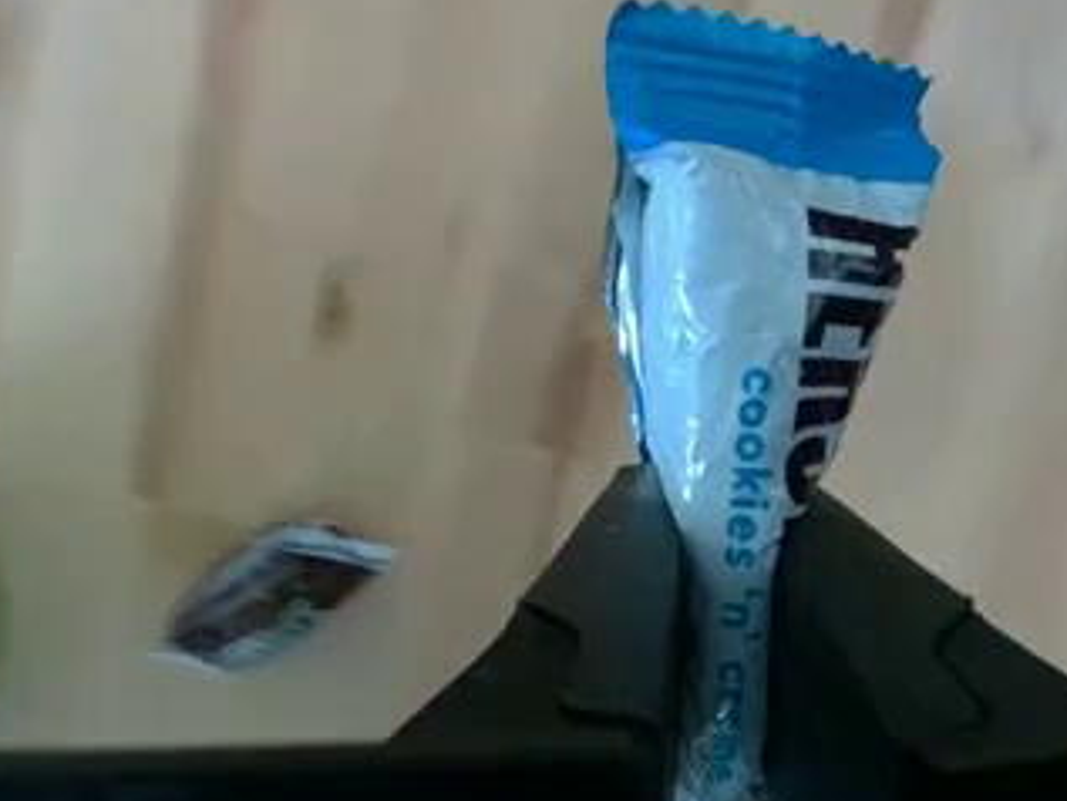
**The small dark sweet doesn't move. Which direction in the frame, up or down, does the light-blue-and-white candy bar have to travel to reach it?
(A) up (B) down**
B

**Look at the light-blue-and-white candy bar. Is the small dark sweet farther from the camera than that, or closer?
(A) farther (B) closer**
A

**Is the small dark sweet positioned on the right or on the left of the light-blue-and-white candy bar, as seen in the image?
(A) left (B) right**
A

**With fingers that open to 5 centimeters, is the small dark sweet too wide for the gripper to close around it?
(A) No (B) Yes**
A

